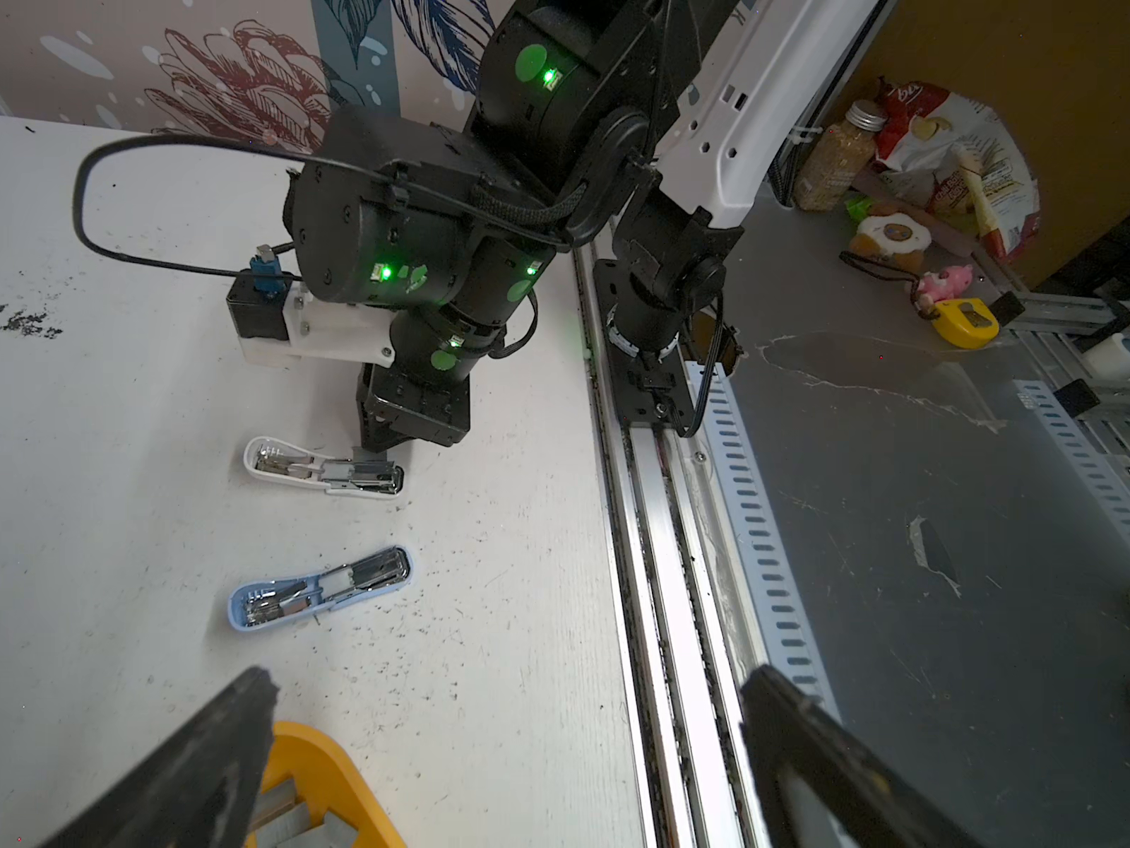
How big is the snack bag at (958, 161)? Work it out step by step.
True size ~ 20.2 cm
Edge pixels: (888, 117), (1039, 212)
Apparent size = sqrt((1039 - 888)**2 + (212 - 117)**2) = 178 px
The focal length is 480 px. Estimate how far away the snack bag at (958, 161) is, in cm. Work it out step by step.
Depth = focal length * true size / apparent size = 480 * 20.2 / 178 = 54.5 cm
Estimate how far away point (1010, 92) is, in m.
0.575
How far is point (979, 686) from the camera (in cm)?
34.4
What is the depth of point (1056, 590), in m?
0.392
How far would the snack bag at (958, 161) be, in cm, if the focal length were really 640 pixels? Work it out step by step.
Depth = focal length * true size / apparent size = 640 * 20.2 / 178 = 72.6 cm
